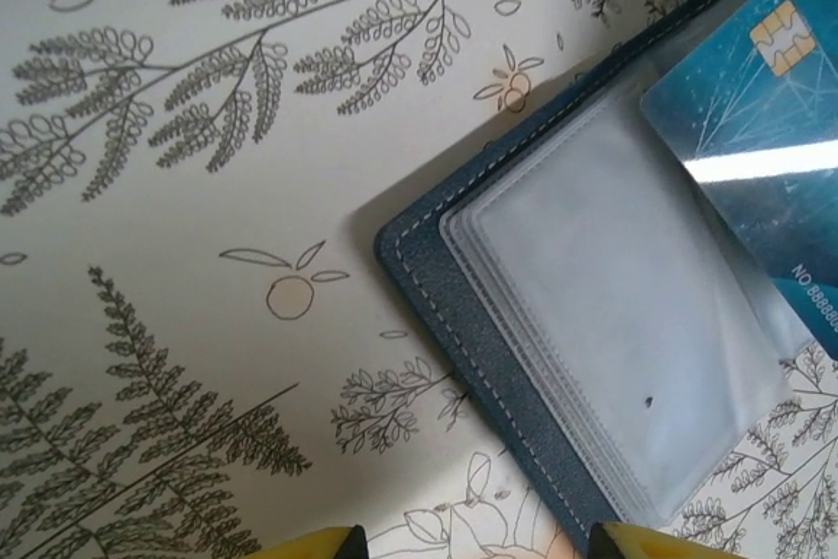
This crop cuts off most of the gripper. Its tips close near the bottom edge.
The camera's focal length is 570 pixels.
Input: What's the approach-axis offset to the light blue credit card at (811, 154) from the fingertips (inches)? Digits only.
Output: 2.1
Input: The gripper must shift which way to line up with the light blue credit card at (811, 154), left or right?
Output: right
